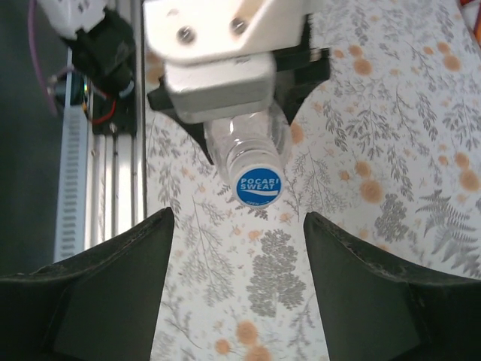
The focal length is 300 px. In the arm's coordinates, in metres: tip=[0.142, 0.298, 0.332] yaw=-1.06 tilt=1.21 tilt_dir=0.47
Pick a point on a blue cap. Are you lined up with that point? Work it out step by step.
Blue cap: at (257, 186)
Spot straight below the gripper: (218, 262)
Offset right in the picture ≈ 0.010 m
Offset up in the picture ≈ 0.017 m
Picture right, in the arm's axes = (cos(yaw), sin(yaw)) = (cos(-1.06), sin(-1.06)) = (0.489, -0.872)
Picture up, in the arm's axes = (-sin(yaw), cos(yaw)) = (0.872, 0.489)
Move = offset right × picture right + offset up × picture up = 0.010 × (0.489, -0.872) + 0.017 × (0.872, 0.489) = (0.020, 0.000) m
Goal = tip + move = (0.142, 0.298) + (0.020, 0.000) = (0.162, 0.298) m
Length of the move = √(0.020² + 0.000²) = 0.02000 m
Lined up (within 0.02 m)? 0.02000 ≥ 0.02, so no
